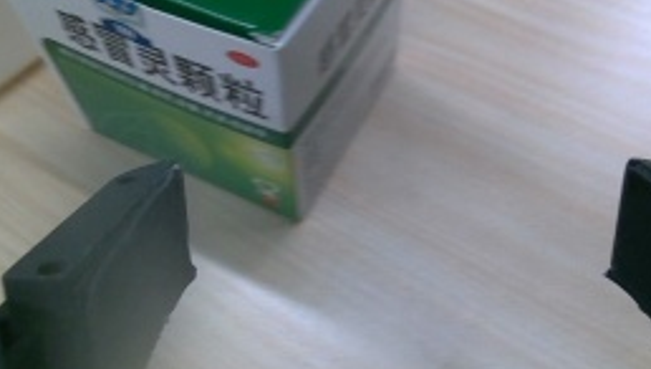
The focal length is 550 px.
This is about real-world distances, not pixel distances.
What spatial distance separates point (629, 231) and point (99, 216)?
0.086m

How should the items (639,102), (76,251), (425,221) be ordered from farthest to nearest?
(639,102), (425,221), (76,251)

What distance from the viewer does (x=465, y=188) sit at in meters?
0.177

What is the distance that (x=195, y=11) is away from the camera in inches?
4.47

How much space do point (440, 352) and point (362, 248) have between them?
0.037 m

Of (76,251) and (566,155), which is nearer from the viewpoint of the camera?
(76,251)

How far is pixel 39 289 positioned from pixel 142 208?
2.0 centimetres

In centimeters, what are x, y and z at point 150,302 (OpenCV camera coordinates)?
(-2.6, 1.8, 8.5)

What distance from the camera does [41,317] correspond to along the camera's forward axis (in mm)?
66

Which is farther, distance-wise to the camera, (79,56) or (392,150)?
(392,150)

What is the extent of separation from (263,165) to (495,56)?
11.1cm

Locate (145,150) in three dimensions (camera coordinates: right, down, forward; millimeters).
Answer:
(-59, -11, 183)

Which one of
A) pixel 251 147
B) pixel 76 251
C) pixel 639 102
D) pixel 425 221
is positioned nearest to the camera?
pixel 76 251

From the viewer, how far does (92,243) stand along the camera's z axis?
71mm

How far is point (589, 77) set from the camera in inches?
7.96

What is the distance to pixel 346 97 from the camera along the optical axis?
0.532 ft

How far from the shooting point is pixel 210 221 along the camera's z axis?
0.172 metres

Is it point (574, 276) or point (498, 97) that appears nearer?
point (574, 276)

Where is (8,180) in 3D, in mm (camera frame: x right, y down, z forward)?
(-101, -1, 181)

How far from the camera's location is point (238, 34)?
0.111 m

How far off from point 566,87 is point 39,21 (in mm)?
175

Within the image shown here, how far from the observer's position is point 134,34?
129 millimetres

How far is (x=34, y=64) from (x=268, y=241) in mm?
119
